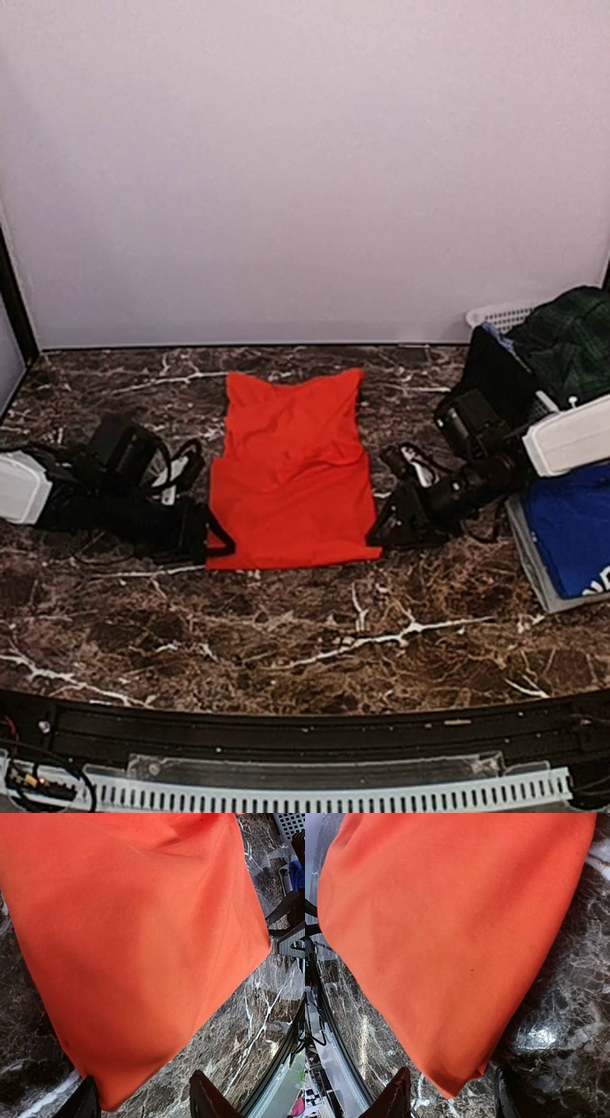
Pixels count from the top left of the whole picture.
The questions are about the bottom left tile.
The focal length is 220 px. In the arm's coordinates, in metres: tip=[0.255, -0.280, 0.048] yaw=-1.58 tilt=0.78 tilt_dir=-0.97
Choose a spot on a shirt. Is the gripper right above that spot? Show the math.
Shirt: at (127, 940)
Spot straight below the gripper: (138, 1077)
Gap right in the picture ≈ -0.009 m
Gap up in the picture ≈ 0.064 m
Picture right, in the arm's axes = (cos(yaw), sin(yaw)) = (cos(-1.58), sin(-1.58)) = (-0.009, -1.000)
Picture up, in the arm's axes = (-sin(yaw), cos(yaw)) = (1.000, -0.009)
Move = gap right · picture right + gap up · picture up = -0.009 · (-0.009, -1.000) + 0.064 · (1.000, -0.009) = (0.064, 0.008) m
Goal = tip + move = (0.255, -0.280) + (0.064, 0.008) = (0.319, -0.272) m
Length of the move = √(0.064² + 0.008²) = 0.064 m
Lined up (within 0.02 m)? 0.064 ≥ 0.02, so no
